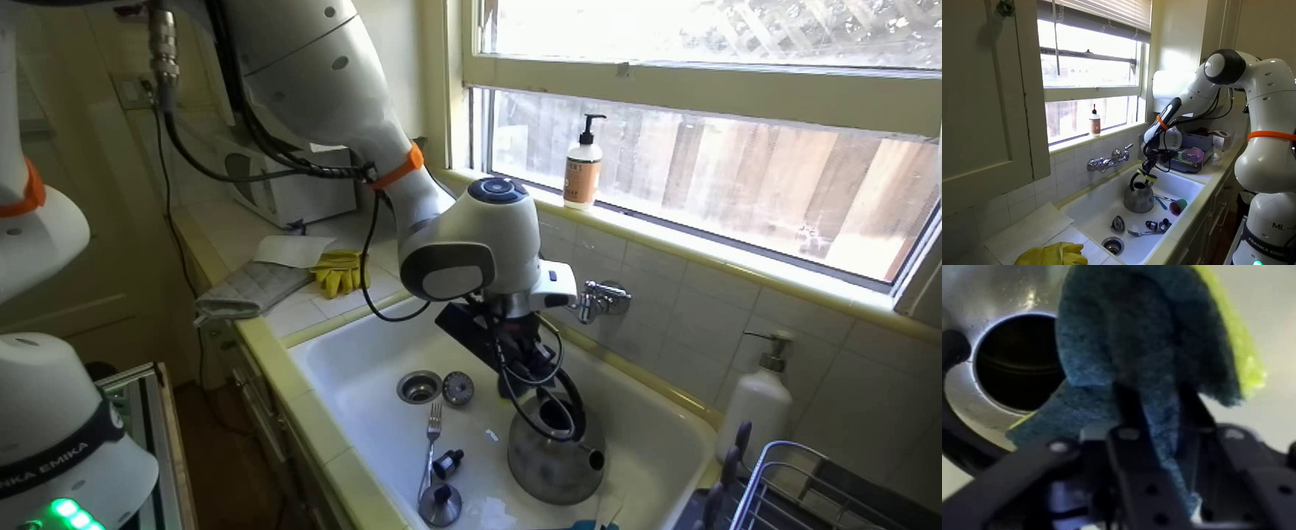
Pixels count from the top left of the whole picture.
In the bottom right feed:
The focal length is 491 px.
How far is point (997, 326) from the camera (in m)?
0.296
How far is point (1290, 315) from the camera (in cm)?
43.3
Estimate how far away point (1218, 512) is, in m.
0.125
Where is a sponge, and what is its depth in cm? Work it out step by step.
Position in the image: (1098, 329)
Endpoints: (1057, 315), (1251, 393)
Span in pixels = sqrt((1251 - 1057)**2 + (393 - 315)**2) = 209 px
Actual span ~ 6.2 cm
Depth = focal length * actual span / span in pixels = 491 * 6.2 / 209 = 14.6 cm
